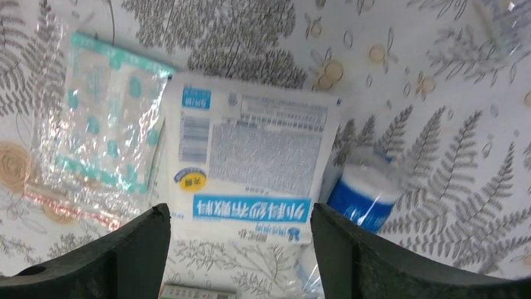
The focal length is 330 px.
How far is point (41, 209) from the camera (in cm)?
24.5
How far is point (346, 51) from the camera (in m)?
0.178
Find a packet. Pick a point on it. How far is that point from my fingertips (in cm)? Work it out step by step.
Where the fingertips would meet: at (240, 209), depth ≈ 14.9 cm
Packet: at (251, 132), depth ≈ 18.5 cm
Ahead = object depth - fingertip depth = 18.5 - 14.9 = 3.6 cm
Right of the fingertips ≈ 0.6 cm
Down from the fingertips ≈ -3.9 cm
Total distance = √(ahead² + right² + down²) = √(3.6² + 0.6² + (-3.9)²) = 5.3 cm
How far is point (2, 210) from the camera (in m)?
0.250
